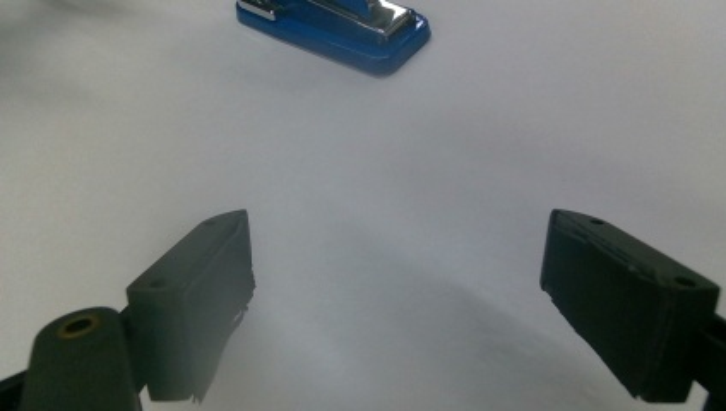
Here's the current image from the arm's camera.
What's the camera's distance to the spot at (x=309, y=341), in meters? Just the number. 0.135
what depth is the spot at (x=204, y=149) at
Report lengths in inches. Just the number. 7.6
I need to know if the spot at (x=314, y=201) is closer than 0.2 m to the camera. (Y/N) Y
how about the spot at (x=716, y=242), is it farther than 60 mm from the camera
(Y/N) Y
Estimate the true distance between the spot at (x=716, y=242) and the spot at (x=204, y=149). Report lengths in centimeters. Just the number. 22.3
